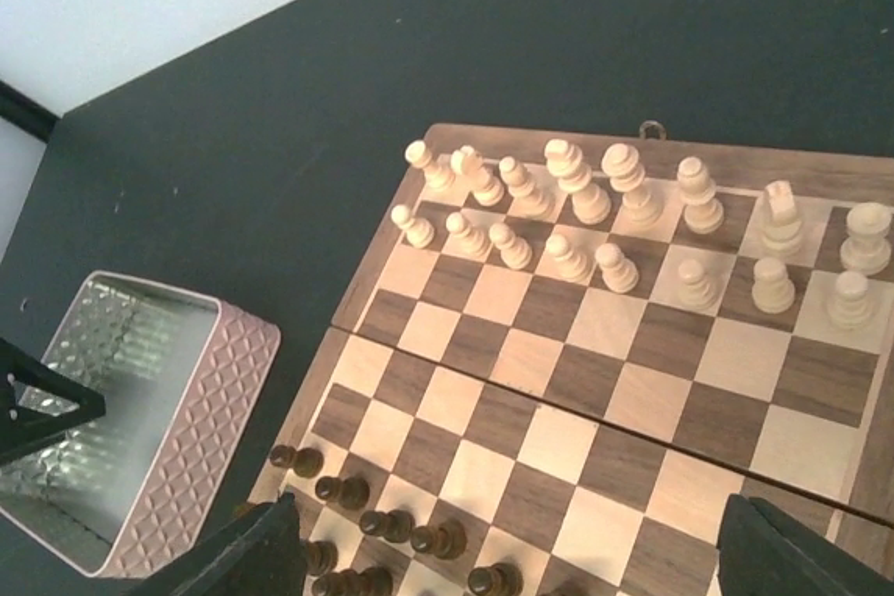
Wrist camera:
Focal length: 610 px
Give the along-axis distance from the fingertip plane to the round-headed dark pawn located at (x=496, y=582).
9.7 cm ahead.
